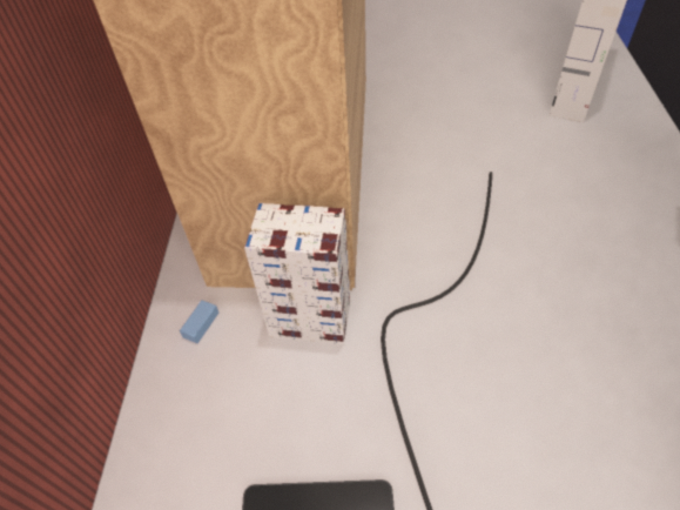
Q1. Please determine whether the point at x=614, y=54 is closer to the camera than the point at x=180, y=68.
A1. No.

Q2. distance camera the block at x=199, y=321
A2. 27.1 inches.

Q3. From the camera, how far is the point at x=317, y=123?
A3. 20.5 inches.

